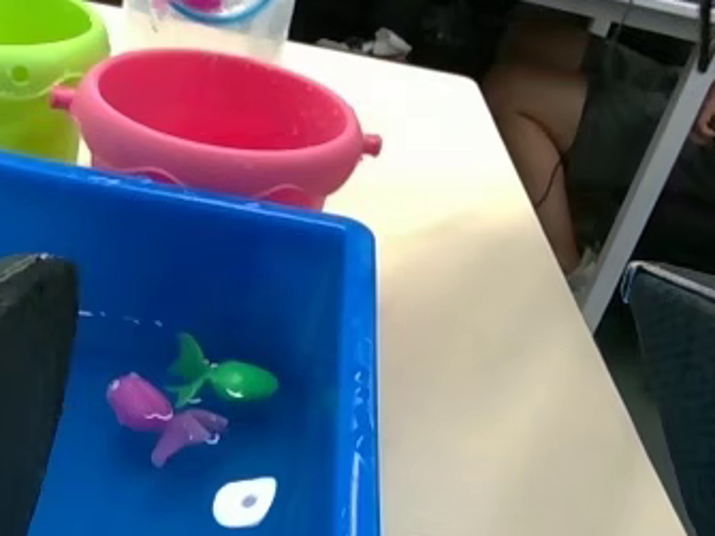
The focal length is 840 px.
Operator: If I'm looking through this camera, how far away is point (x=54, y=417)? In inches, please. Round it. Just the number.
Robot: 4
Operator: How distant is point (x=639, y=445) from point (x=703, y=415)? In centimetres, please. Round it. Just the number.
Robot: 29
